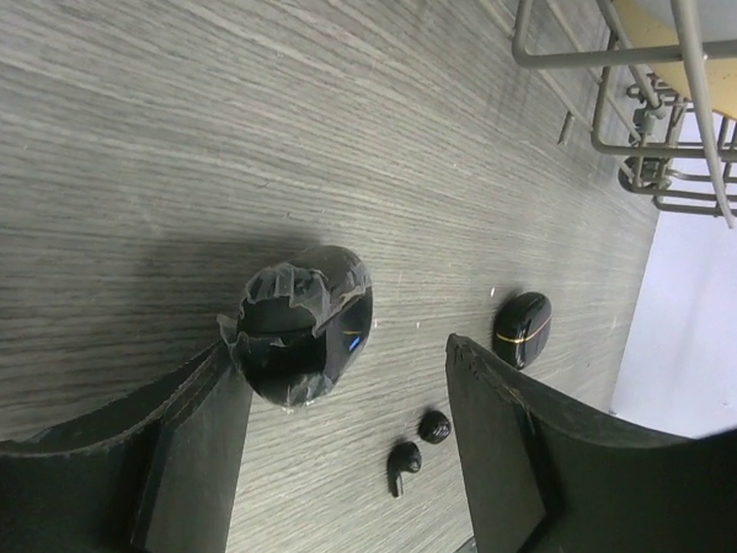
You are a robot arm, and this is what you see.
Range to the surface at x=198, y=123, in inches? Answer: approx. 4.9 inches
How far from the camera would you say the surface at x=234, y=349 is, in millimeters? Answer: approx. 120 millimeters
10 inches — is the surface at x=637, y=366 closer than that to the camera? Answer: no
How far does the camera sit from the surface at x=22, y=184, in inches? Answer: approx. 3.9 inches
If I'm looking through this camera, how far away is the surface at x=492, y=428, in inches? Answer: approx. 3.9 inches
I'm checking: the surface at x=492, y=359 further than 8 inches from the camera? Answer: no
